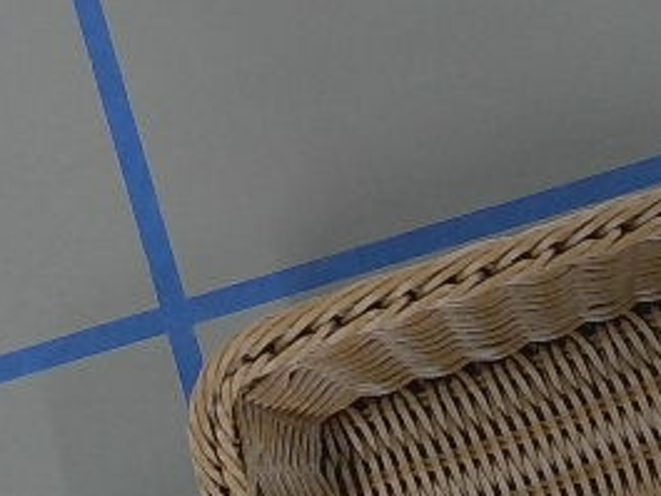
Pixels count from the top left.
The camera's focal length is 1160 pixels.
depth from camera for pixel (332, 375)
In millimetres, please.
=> The camera is 390 millimetres from pixel (332, 375).
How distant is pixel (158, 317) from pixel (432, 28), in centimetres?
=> My estimate is 15.2 centimetres.
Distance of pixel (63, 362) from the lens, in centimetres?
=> 43.0 centimetres from the camera.
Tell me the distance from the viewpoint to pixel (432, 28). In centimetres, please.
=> I'd estimate 44.5 centimetres.
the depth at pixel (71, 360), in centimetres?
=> Around 43.1 centimetres.
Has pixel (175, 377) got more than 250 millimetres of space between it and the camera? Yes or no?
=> Yes
